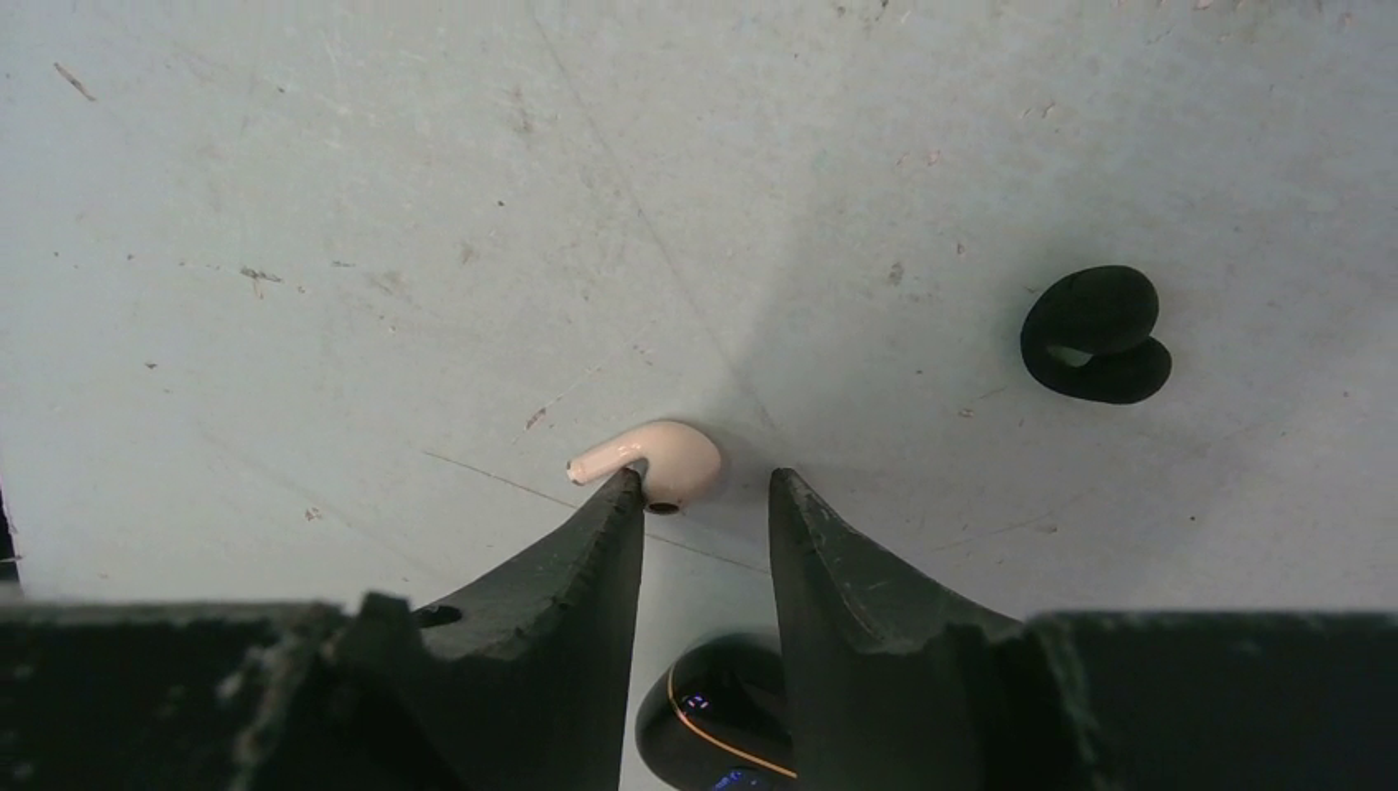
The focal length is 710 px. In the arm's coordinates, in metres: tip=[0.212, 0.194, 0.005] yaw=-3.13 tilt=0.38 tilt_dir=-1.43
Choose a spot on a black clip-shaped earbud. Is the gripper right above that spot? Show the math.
Black clip-shaped earbud: pixel (1090, 320)
Spot straight below the gripper: (701, 481)
Error right in the image ≈ 0.066 m
Error up in the image ≈ 0.041 m
Image right, in the arm's axes = (cos(yaw), sin(yaw)) = (cos(-3.13), sin(-3.13)) = (-1.000, -0.012)
Image up, in the arm's axes = (-sin(yaw), cos(yaw)) = (0.012, -1.000)
Move = error right * image right + error up * image up = 0.066 * (-1.000, -0.012) + 0.041 * (0.012, -1.000) = (-0.066, -0.042) m
Goal = tip + move = (0.212, 0.194) + (-0.066, -0.042) = (0.146, 0.152) m
Length of the move = sqrt((-0.066)^2 + (-0.042)^2) = 0.078 m
Lined up (within 0.02 m)? 0.078 >= 0.02, so no
